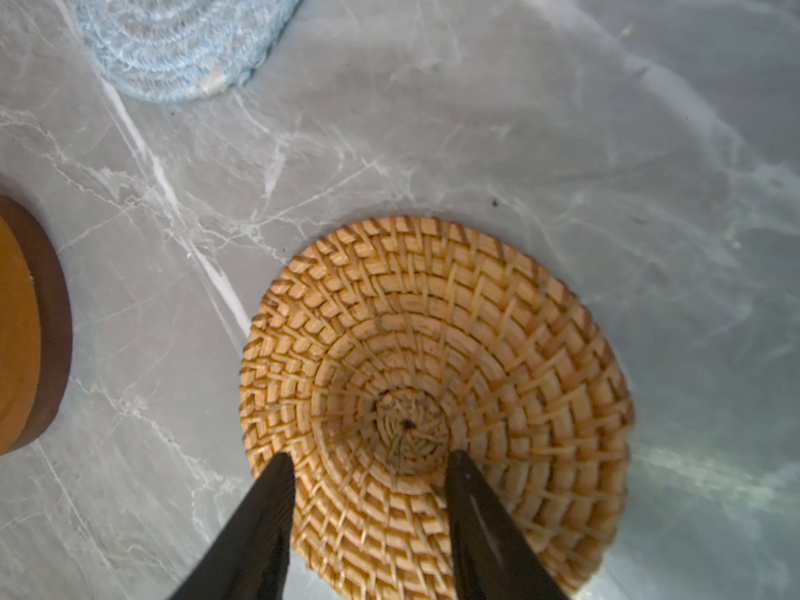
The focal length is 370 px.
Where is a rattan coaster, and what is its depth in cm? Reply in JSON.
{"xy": [423, 340], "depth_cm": 9.8}
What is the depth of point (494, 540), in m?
0.065
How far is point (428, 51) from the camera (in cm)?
10.2
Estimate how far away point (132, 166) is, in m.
0.139
